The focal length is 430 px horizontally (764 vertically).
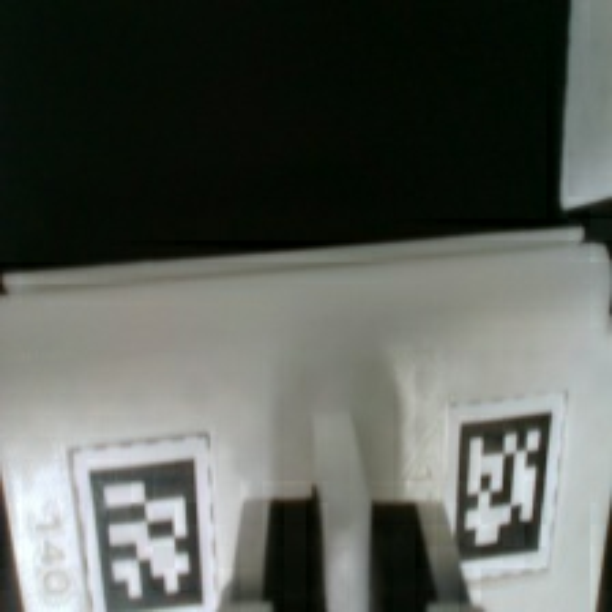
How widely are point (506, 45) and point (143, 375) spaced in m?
0.087

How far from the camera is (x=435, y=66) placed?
0.320 ft

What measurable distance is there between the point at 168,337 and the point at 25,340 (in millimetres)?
24

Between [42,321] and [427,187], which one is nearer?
[42,321]

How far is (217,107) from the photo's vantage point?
94 mm

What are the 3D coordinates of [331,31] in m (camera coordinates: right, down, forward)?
(0.005, -0.033, 0.093)

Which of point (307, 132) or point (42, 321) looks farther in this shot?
point (307, 132)

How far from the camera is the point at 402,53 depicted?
0.096 m

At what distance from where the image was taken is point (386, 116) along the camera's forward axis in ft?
0.323

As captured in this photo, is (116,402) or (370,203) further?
(370,203)

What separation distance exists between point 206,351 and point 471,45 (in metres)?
0.069

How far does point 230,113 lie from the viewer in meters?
0.095

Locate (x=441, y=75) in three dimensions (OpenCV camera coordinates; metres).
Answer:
(0.030, -0.029, 0.098)

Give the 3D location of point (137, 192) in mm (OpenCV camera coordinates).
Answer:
(-38, -13, 96)

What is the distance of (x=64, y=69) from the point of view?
0.291 feet

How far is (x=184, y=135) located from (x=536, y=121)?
82mm

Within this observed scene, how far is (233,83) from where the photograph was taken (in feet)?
0.306

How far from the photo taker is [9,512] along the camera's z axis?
0.262 feet

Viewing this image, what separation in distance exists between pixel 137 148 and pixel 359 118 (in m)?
0.049

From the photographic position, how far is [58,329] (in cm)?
7.6

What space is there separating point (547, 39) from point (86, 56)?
10.1 cm
